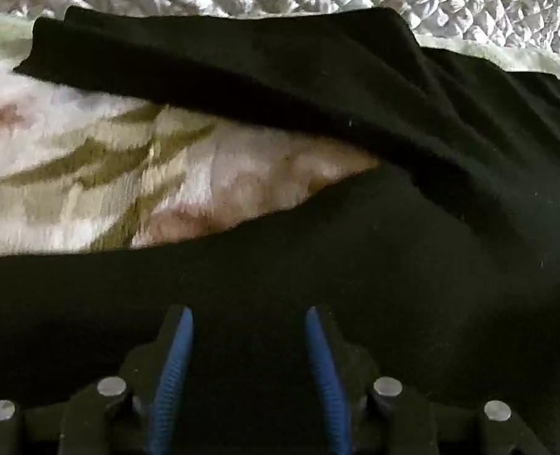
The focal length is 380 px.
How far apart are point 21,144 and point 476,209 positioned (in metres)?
0.270

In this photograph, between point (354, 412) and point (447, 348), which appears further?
point (447, 348)

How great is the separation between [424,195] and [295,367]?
11.4 cm

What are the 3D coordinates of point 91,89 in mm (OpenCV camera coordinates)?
(-135, -100, 237)

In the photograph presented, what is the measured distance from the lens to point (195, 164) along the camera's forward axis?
20.9 cm

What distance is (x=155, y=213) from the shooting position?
0.188 meters

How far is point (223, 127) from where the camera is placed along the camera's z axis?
0.228 metres

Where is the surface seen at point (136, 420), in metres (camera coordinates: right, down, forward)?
(-0.030, 0.042, 0.070)

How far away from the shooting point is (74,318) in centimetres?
13.3

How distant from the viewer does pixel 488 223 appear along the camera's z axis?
0.182 m

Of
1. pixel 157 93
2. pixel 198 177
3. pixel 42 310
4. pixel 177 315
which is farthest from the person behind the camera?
pixel 157 93

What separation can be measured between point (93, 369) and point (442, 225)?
17.2 centimetres

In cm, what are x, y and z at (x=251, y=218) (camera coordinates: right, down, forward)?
(-1.4, -0.4, 18.6)

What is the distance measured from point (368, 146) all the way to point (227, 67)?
10.1cm

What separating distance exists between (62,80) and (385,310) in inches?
10.57

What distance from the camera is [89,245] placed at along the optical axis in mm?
168

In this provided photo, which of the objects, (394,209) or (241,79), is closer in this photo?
(394,209)

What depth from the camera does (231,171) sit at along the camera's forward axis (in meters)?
0.209

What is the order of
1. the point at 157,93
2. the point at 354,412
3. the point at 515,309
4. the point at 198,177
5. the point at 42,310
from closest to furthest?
the point at 354,412, the point at 42,310, the point at 515,309, the point at 198,177, the point at 157,93

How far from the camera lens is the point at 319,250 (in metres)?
0.166

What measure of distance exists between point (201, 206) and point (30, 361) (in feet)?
0.372

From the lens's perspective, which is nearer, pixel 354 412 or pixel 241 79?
pixel 354 412

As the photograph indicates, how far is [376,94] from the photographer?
0.247 m
